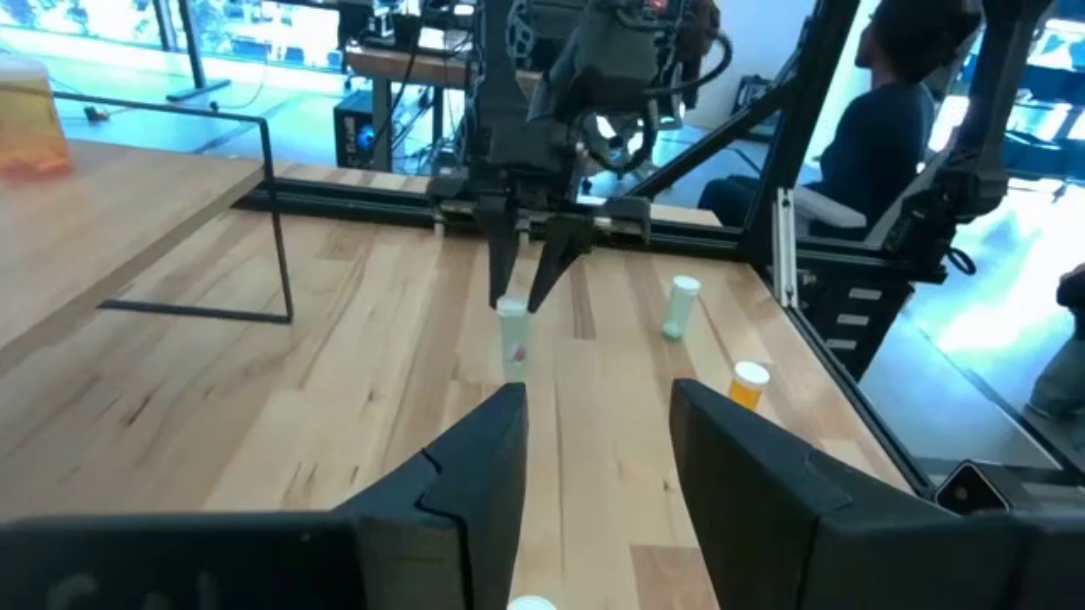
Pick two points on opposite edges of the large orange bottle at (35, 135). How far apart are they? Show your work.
Real size ≈ 7.0 cm
Opposite edges: (35, 61), (35, 178)
Apparent size = 178 - 61 = 117 px
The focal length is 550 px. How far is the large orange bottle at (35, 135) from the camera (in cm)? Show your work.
Distance = focal length × real size / apparent size = 550 × 7.0 / 117 = 32.9 cm
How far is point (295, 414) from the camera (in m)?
0.405
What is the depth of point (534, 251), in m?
0.693
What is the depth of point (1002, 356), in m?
2.523
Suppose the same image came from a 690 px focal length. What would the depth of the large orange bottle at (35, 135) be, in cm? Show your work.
Distance = focal length × real size / apparent size = 690 × 7.0 / 117 = 41.3 cm
